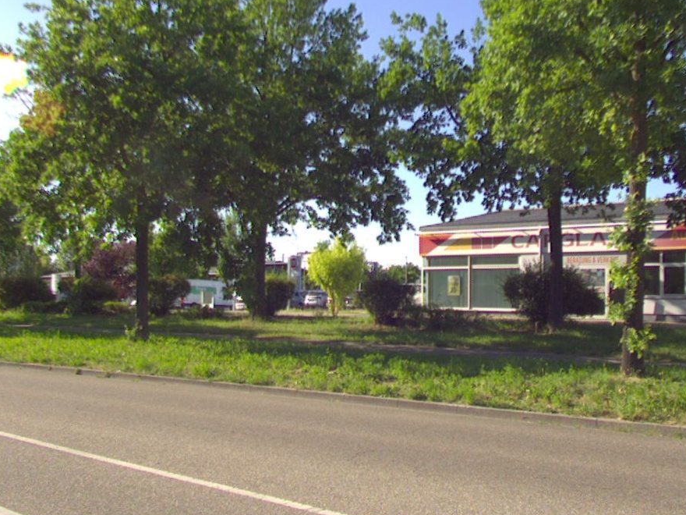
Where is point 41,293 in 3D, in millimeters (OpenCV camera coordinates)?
(-16495, 1901, 42359)

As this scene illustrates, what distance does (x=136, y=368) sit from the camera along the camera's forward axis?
15.9 meters

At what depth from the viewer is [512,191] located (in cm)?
2222

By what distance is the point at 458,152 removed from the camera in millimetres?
19426

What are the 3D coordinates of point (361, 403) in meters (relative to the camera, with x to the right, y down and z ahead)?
(0.28, 2.19, 12.01)

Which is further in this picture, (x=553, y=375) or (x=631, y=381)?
(x=553, y=375)

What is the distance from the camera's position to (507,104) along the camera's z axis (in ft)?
42.9

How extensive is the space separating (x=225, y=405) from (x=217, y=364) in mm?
4180

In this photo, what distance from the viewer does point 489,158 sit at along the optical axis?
65.3 ft

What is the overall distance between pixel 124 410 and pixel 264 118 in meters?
9.71

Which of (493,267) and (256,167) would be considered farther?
(493,267)

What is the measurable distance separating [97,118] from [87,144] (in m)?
0.64

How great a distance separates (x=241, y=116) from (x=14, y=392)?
9.17 meters

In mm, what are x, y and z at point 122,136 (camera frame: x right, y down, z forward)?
(-4803, -2554, 16969)

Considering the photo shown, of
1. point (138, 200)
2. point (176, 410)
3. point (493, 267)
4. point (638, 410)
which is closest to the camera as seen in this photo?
point (638, 410)

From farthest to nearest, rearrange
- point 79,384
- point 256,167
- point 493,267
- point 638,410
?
point 493,267, point 256,167, point 79,384, point 638,410

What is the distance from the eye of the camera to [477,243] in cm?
3550

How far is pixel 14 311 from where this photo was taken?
138ft

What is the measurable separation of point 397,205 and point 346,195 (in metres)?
4.07

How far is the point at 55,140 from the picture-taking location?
16266mm

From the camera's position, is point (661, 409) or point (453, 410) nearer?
point (661, 409)

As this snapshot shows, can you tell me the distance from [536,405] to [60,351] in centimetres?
1253

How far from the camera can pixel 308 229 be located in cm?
3136
